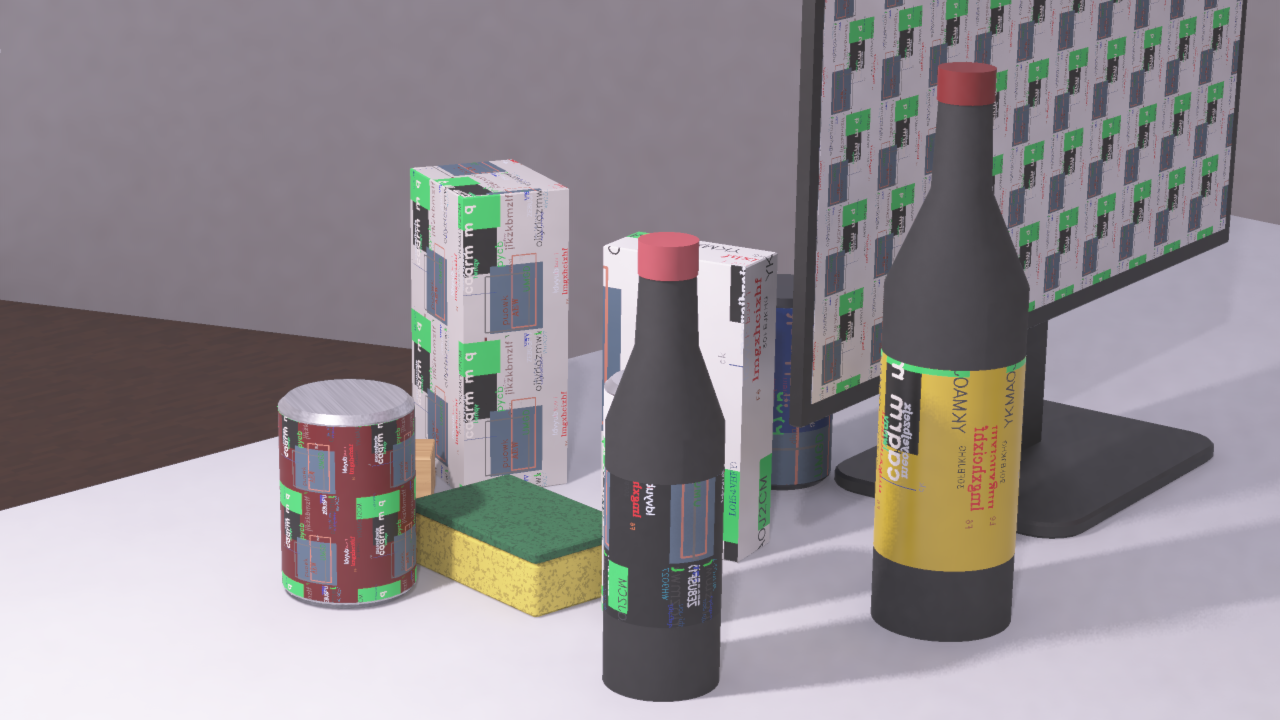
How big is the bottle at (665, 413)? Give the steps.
Real span ≈ 23.6 cm
Endpoints: (659, 701), (669, 232)
Span in the image = √((669 - 659)² + (701 - 232)²) = 469 px
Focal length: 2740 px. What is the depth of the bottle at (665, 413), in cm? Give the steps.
Depth = focal length × real span / span in the image = 2740 × 23.6 / 469 = 137.9 cm
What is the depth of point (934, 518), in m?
1.435
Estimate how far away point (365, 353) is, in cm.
479.0
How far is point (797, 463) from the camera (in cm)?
167.5
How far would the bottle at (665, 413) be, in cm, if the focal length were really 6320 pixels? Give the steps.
Depth = focal length × real span / span in the image = 6320 × 23.6 / 469 = 318.0 cm
